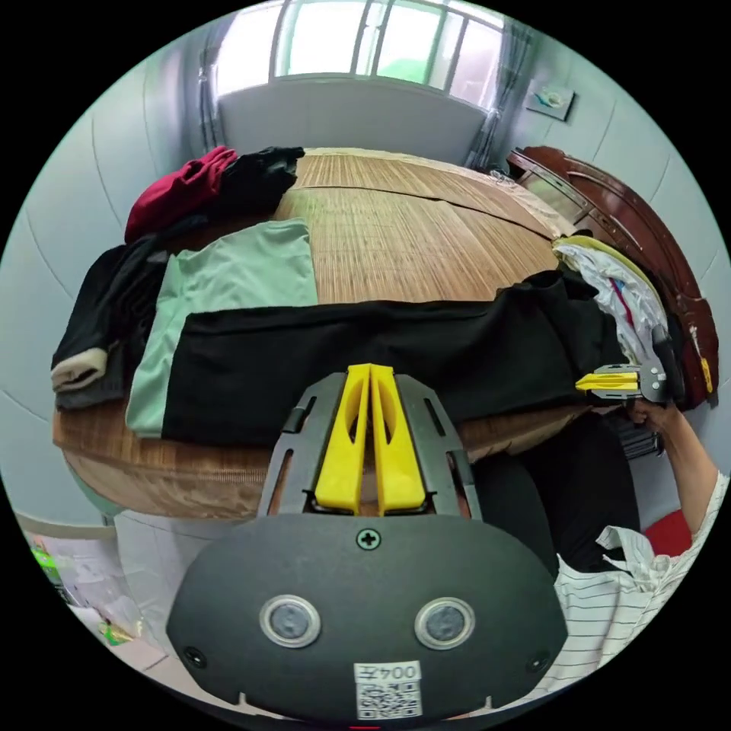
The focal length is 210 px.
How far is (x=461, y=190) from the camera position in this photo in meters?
0.808

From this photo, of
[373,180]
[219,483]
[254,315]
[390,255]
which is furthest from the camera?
[373,180]

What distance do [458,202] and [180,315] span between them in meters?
1.042

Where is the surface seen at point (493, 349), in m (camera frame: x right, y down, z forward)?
(0.221, -0.041, 0.337)

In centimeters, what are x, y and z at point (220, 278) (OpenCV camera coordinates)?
(-29.0, -18.6, 34.2)

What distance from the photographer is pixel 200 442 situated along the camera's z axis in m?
0.226

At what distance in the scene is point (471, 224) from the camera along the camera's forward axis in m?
0.607

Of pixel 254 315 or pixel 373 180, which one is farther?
pixel 373 180

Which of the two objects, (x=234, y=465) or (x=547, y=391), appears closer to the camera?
(x=234, y=465)

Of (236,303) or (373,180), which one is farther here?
(373,180)

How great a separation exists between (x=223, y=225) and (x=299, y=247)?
0.333m

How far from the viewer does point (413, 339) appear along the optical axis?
1.068ft

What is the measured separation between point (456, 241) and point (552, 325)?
35.0 centimetres

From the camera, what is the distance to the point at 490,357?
329 mm

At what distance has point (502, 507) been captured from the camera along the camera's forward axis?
0.248 m

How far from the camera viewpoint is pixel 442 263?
0.455m

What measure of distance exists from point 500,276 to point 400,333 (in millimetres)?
393

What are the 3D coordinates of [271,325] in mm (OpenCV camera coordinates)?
(-144, -71, 300)

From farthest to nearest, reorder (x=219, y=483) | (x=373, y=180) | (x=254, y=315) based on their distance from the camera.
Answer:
(x=373, y=180) > (x=254, y=315) > (x=219, y=483)

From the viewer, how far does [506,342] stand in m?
0.348

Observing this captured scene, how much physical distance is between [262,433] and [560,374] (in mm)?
524

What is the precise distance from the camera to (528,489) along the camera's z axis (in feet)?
0.853

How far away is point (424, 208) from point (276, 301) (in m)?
0.627
